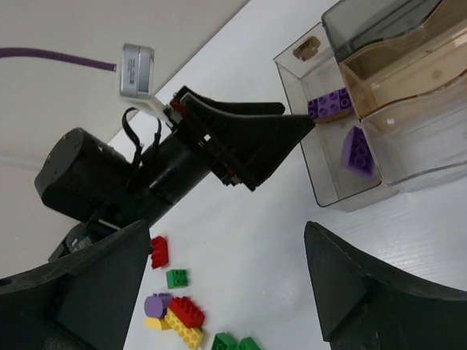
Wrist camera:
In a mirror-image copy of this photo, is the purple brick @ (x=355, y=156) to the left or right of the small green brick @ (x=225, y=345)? left
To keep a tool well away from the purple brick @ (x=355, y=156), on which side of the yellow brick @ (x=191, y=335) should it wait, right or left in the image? left
